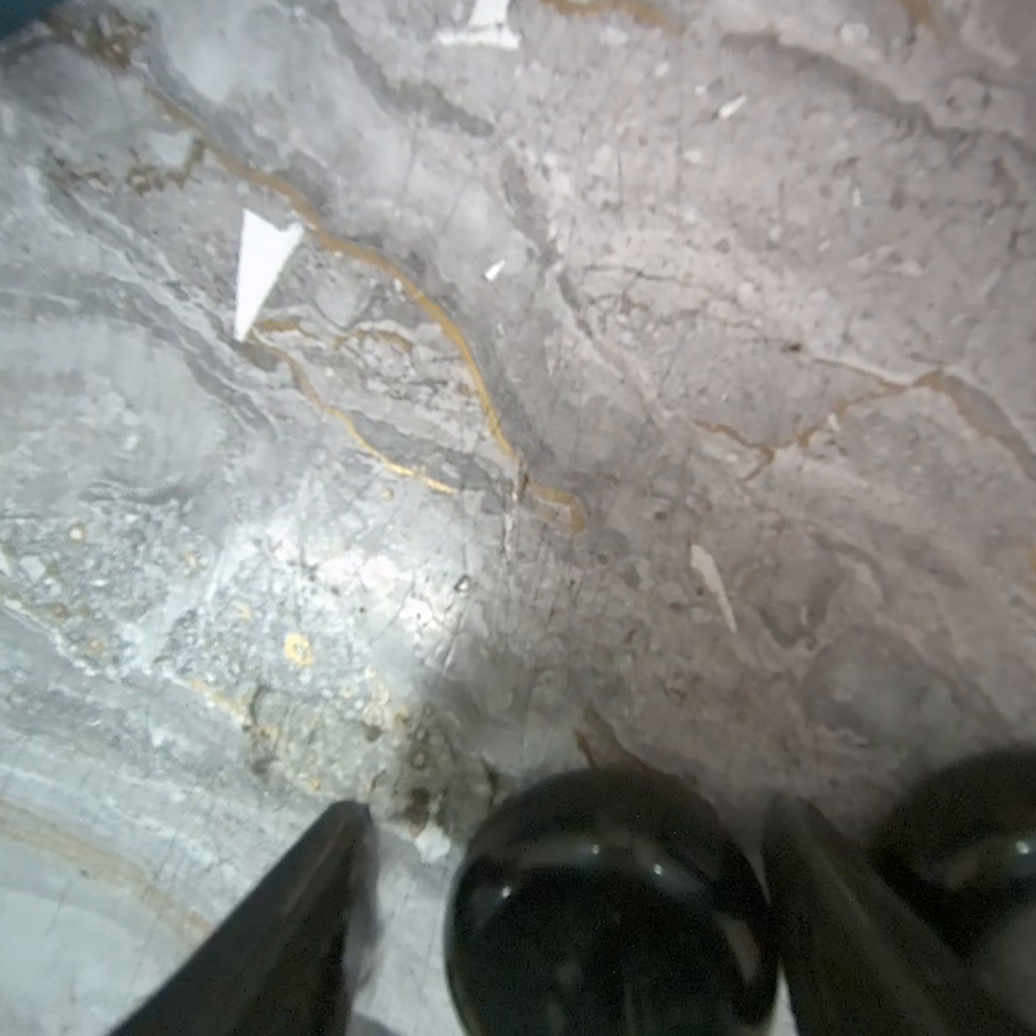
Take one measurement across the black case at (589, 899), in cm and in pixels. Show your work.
Physical span ≈ 4.5 cm
Endpoints: (450, 899), (764, 899)
Span in pixels = 764 - 450 = 314 px
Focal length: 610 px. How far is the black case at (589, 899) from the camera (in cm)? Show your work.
Distance from the camera = focal length * physical span / span in pixels = 610 * 4.5 / 314 = 8.7 cm
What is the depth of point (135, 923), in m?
0.121
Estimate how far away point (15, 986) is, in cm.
12.8
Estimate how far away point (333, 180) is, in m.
0.091
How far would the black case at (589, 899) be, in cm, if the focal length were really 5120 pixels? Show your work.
Distance from the camera = focal length * physical span / span in pixels = 5120 * 4.5 / 314 = 73.4 cm
